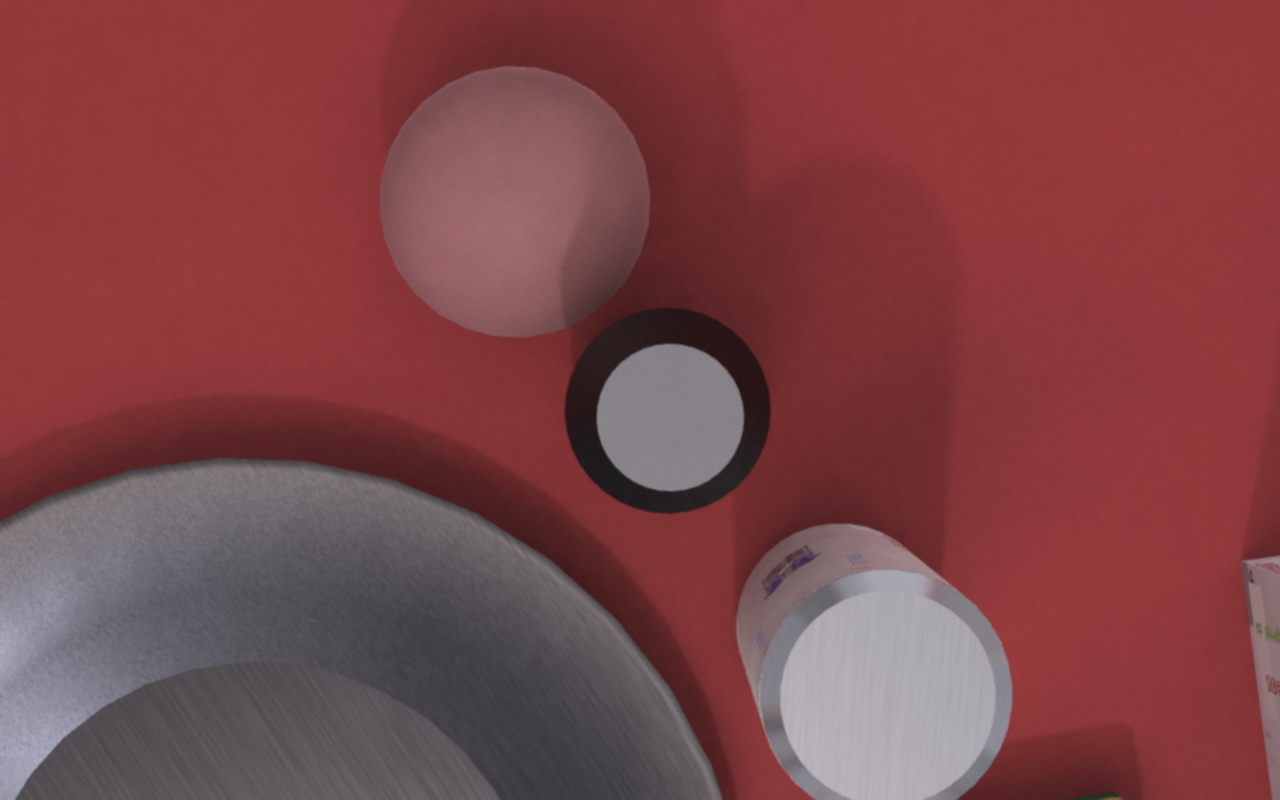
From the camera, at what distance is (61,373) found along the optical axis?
658 millimetres

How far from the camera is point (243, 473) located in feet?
2.085

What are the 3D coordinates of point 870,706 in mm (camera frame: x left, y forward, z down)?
(-48, 526, 64)

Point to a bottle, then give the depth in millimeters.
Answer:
(667, 410), 515 millimeters

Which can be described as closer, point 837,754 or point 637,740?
point 837,754

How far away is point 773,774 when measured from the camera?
2.168ft

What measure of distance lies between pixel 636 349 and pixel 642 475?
0.111 ft

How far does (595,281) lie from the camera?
0.606 m

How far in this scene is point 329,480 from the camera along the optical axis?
636mm

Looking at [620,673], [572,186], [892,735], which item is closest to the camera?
[892,735]

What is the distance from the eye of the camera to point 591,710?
0.644 meters

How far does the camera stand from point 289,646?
654 millimetres

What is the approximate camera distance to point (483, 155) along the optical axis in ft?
1.941

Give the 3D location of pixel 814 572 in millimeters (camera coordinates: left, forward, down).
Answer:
(-39, 558, 38)

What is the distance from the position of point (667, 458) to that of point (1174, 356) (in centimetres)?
19.7

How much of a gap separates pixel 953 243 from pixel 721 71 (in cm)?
7.5

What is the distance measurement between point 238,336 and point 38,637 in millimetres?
93

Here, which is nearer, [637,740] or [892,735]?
[892,735]
